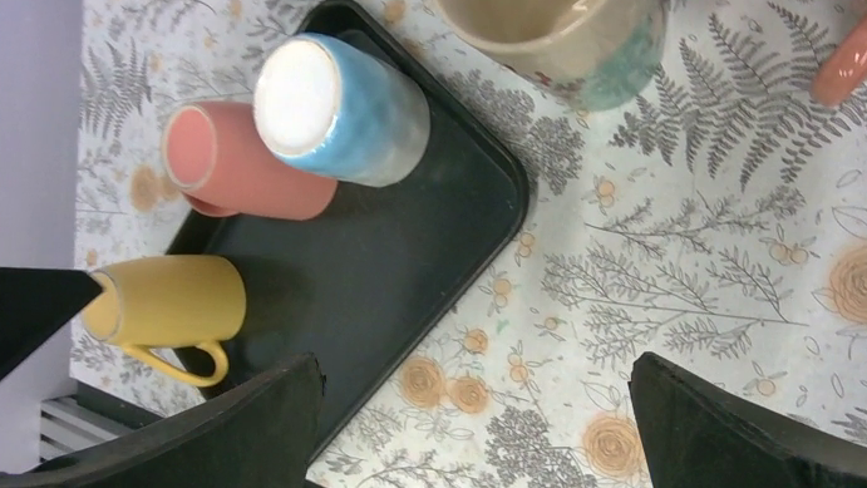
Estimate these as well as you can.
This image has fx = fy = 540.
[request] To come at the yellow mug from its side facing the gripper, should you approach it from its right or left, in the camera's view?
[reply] right
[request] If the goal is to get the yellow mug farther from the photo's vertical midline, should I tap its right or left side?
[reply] right
